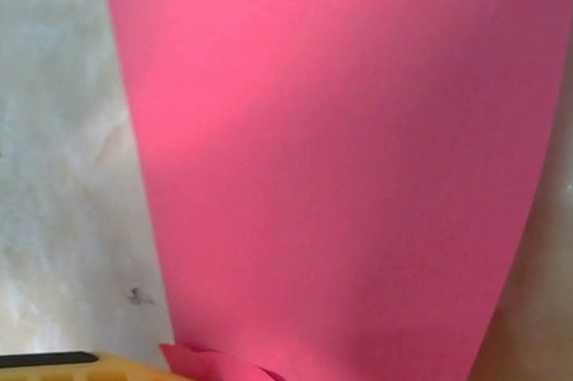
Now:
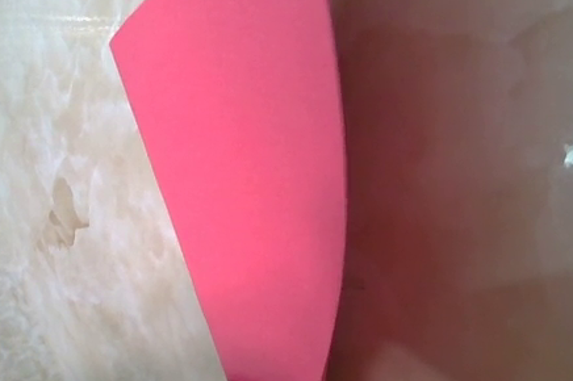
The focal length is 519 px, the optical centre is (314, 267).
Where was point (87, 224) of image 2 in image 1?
out of view
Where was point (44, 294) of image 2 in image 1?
out of view
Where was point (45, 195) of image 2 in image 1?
out of view
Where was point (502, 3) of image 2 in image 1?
out of view
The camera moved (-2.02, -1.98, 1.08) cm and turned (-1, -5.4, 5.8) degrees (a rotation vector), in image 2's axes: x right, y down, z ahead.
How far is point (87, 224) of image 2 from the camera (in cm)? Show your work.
In image 1: out of view, so can't triangulate
Depth by eye ≈ 21.5 cm
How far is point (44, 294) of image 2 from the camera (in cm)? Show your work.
In image 1: out of view, so can't triangulate
Depth by eye ≈ 29.1 cm
